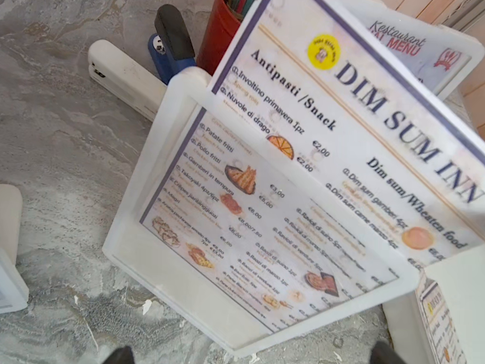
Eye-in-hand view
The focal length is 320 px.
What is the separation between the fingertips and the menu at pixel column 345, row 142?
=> 9.3 centimetres
